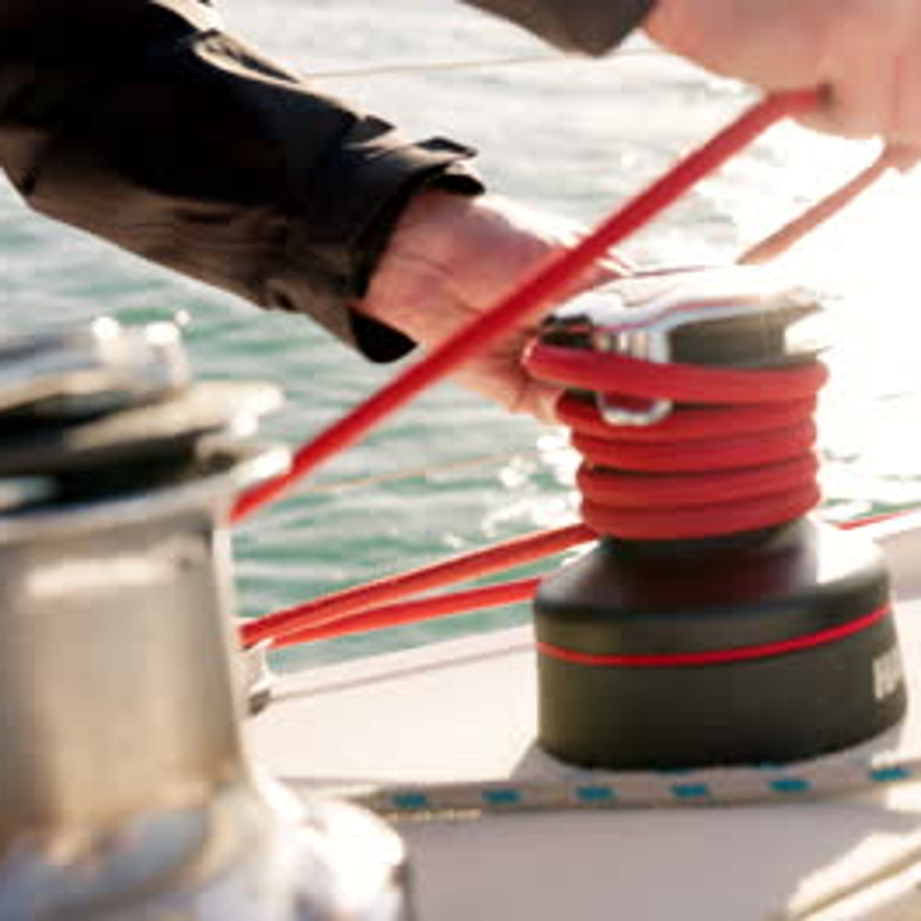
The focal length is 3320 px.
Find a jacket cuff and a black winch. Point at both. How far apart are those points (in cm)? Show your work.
Jacket cuff: pixel (361, 228), depth ≈ 160.1 cm
Black winch: pixel (702, 594), depth ≈ 138.7 cm
Gap across the image ≈ 23.5 cm
Depth gap = 160.1 - 138.7 = 21.4 cm
Distance = √(gap across the image² + depth gap²) = √(23.5² + 21.4²) = 31.8 cm
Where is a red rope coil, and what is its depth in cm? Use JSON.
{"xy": [689, 448], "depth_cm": 139.8}
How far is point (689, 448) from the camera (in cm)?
139.8
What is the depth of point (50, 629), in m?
1.011
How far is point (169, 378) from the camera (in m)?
1.010
